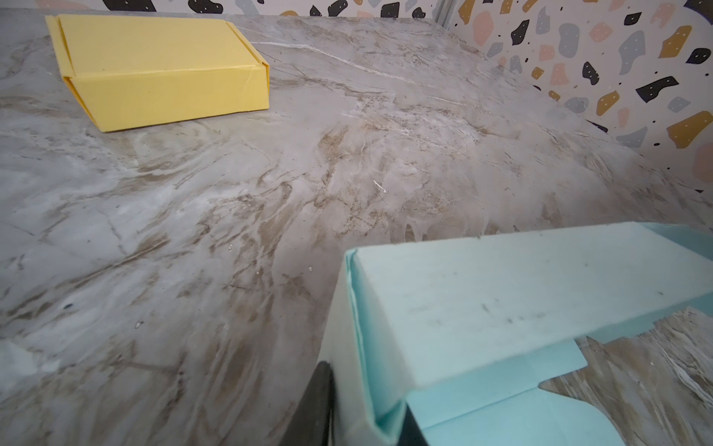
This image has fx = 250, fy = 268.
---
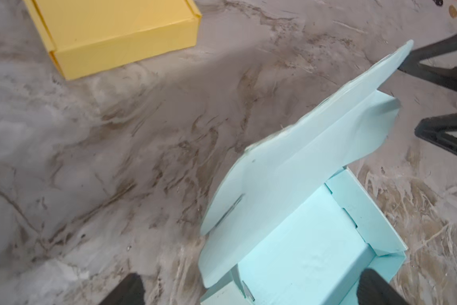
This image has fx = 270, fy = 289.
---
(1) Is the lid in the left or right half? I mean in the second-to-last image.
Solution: left
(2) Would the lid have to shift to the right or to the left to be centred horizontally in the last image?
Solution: left
